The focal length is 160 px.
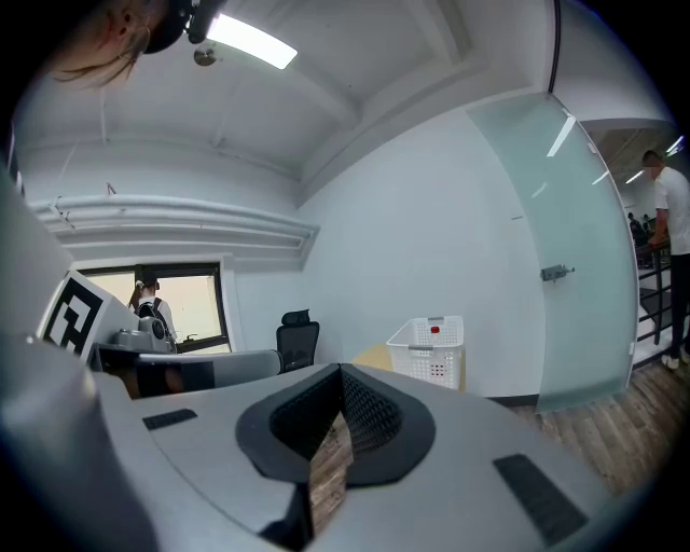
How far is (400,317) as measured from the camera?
4.501 feet

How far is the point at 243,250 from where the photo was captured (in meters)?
1.635

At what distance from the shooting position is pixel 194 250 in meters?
1.262

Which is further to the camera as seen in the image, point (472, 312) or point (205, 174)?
point (205, 174)

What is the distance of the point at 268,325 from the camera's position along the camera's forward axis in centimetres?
172.4

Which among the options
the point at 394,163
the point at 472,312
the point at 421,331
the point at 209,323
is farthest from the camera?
the point at 209,323

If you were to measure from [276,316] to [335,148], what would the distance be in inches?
88.58

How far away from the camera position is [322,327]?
1.990 meters

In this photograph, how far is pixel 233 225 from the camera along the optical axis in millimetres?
1383

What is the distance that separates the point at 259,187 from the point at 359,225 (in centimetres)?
145.0

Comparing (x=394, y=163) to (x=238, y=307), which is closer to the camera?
(x=394, y=163)

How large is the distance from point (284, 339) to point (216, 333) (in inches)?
32.11

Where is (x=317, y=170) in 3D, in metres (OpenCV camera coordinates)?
(-0.369, -1.533, 2.020)

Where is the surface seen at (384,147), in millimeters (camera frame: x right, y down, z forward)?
(401, -1326, 1336)

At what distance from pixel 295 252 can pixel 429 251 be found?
1.643 meters

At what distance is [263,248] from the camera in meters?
1.825

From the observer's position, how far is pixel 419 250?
4.064 feet

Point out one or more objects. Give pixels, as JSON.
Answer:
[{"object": "frosted glass door", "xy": [571, 249]}]
